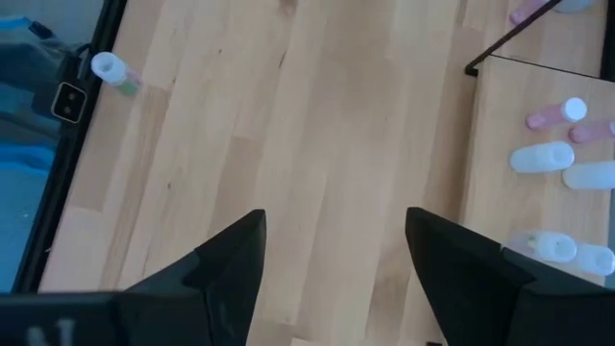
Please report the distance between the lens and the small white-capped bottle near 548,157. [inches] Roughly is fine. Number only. 14
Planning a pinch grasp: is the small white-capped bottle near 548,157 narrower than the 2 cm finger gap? no
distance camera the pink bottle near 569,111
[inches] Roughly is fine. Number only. 14
